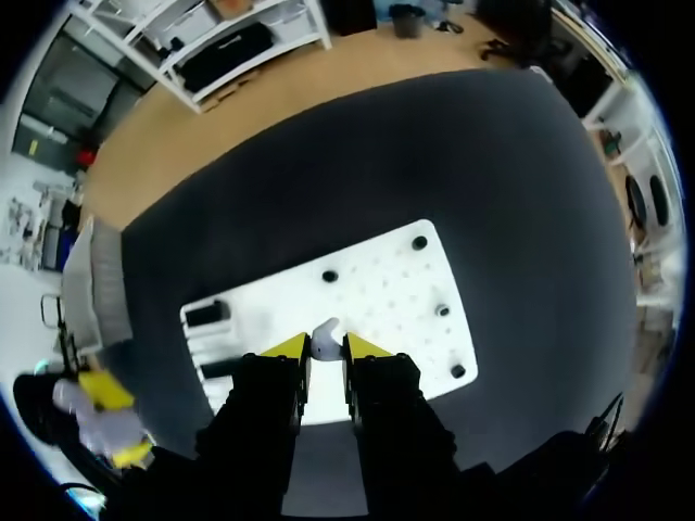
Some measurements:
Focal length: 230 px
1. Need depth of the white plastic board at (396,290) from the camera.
18.6cm.
